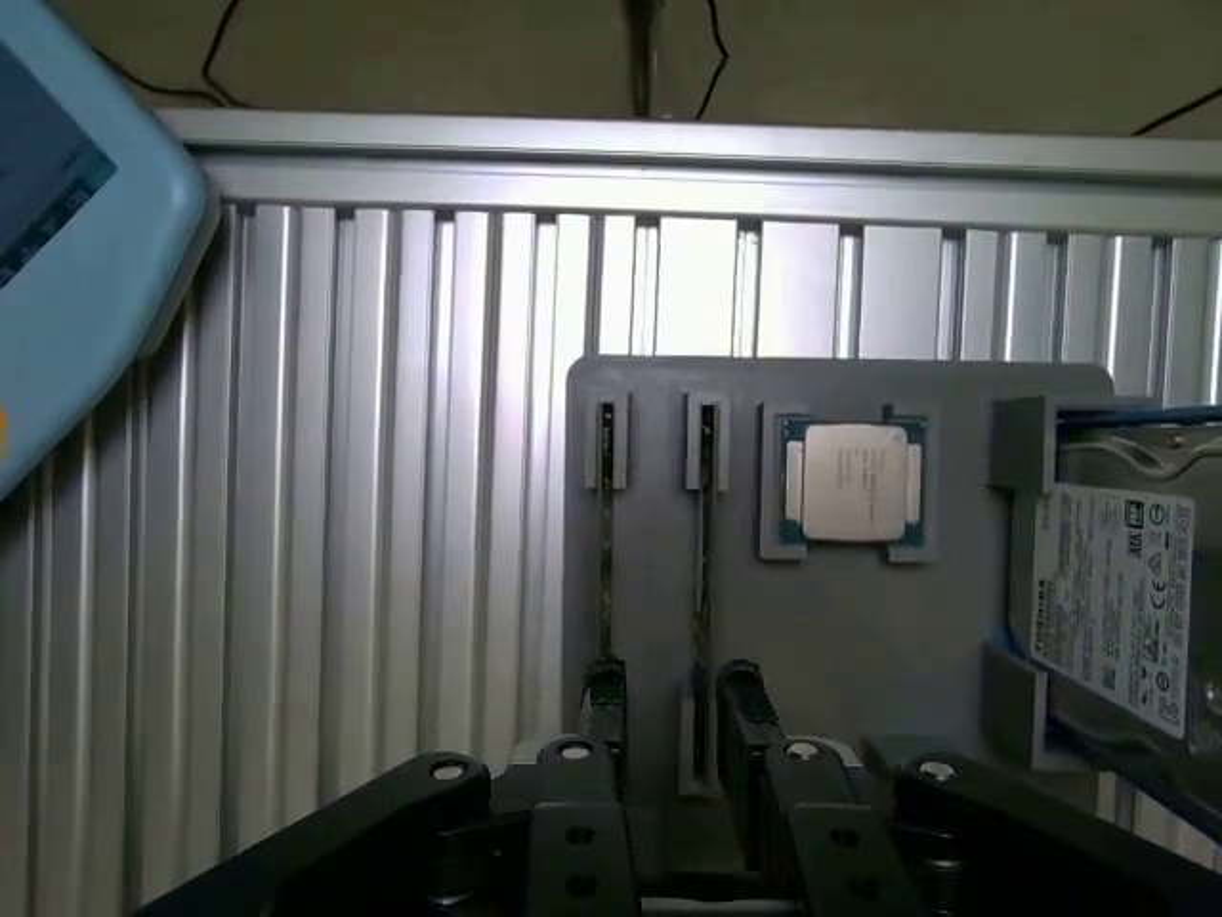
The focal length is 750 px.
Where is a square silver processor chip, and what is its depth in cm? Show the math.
Pixel: (854, 463)
Opposite edges: (855, 425), (855, 541)
Span in pixels = 541 - 425 = 116 px
Actual span ~ 4.2 cm
Distance = focal length * actual span / span in pixels = 750 * 4.2 / 116 = 27.2 cm
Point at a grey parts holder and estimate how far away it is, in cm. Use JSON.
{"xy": [867, 640], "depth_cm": 28.5}
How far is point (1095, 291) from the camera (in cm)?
28.7
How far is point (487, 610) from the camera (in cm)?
29.5
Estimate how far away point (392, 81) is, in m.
1.086
